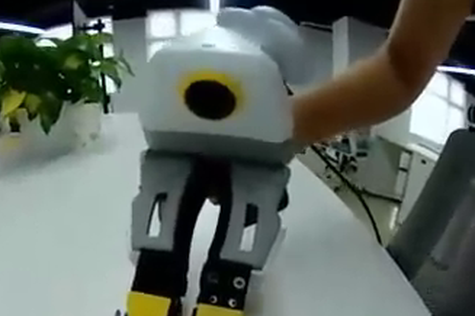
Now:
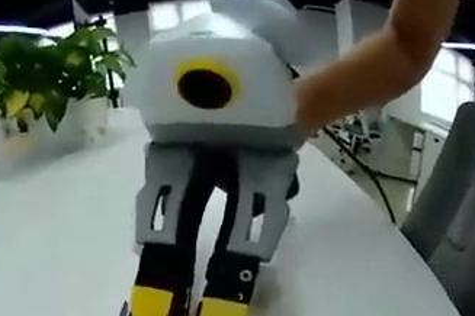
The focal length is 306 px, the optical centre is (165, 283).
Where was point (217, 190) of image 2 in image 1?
[209, 200]
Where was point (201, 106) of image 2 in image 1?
[205, 117]
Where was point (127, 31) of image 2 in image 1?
[124, 37]
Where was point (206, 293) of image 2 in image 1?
[200, 300]
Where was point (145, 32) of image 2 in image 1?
[142, 40]
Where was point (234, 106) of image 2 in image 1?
[237, 118]
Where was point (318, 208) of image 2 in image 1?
[305, 222]
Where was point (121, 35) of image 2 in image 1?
[118, 41]
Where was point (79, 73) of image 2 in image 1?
[75, 76]
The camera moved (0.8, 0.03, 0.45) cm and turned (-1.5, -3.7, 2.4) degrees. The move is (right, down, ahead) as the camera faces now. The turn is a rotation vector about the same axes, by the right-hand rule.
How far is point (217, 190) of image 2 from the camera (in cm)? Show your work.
Match in image 1: (209, 200)
Lens distortion: small
Without the rotation = (209, 200) rotated by (1.5, 3.7, -2.4) degrees = (226, 188)
Shift in x = 226 - 217 = 9 px, too small to triangulate
Depth by eye ≈ 34.7 cm
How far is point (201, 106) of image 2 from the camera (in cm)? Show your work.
Match in image 1: (205, 117)
Lens distortion: too large to triangulate
Depth by eye ≈ 11.8 cm
